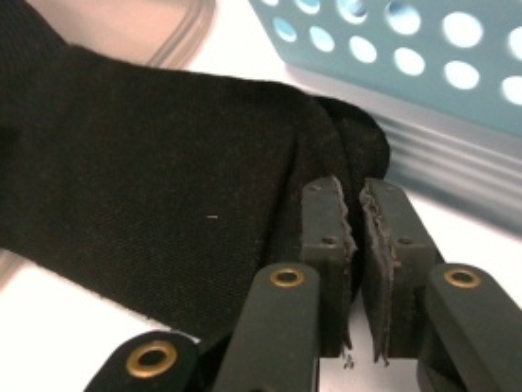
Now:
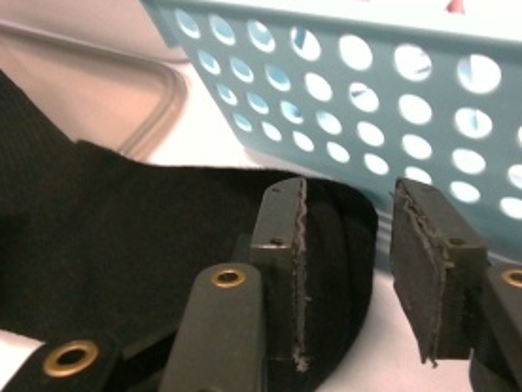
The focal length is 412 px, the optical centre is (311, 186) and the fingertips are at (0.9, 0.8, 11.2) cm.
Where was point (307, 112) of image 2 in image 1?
[371, 5]
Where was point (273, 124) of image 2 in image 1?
[324, 27]
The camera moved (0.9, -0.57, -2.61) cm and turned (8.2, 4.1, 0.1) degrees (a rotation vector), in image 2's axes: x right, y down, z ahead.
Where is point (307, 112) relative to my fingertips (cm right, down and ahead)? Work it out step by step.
Match in image 1: (371, 5)
Lens distortion: small
With the camera's turn undone = (371, 5) rotated by (-8.2, -4.1, -0.1) degrees = (339, 73)
Disparity in y = 73 - 112 = -39 px
Pixels from centre = 73 - 186 = -113 px
Depth = (focal length × move down - pixels from centre × move ahead) / disparity = (412 × (-0.57) - (-113) × (-2.61)) / (-39) = (-234.84 - 294.93) / (-39) = -529.77 / (-39) = 13.6 cm
Right of the camera = (x - centre x) × depth / focal length = (307 - 311) × 13.6 / 412 = -0.1 cm
Down from the camera = (y - centre y) × depth / focal length = (112 - 186) × 13.6 / 412 = -2.4 cm
Offset = (right, down, depth) - fingertips = (-0.1, -2.4, 13.6) - (0.9, 0.8, 11.2) = (-1.0, -3.2, 2.4) cm
Between the fingers? no
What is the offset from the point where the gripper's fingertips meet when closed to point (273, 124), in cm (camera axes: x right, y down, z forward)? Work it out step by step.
Match in image 1: (324, 27)
Lens distortion: small
With the camera's turn undone = (324, 27) rotated by (-8.2, -4.1, -0.1) degrees = (294, 92)
Disparity in y = 92 - 124 = -32 px
Pixels from centre = 92 - 186 = -94 px
Depth = (focal length × move down - pixels from centre × move ahead) / disparity = (412 × (-0.57) - (-94) × (-2.61)) / (-32) = (-234.84 - 245.34) / (-32) = -480.18 / (-32) = 15.0 cm
Right of the camera = (x - centre x) × depth / focal length = (273 - 311) × 15.0 / 412 = -1.4 cm
Down from the camera = (y - centre y) × depth / focal length = (124 - 186) × 15.0 / 412 = -2.3 cm
Offset = (right, down, depth) - fingertips = (-1.4, -2.3, 15.0) - (0.9, 0.8, 11.2) = (-2.3, -3.1, 3.8) cm
Between the fingers? no
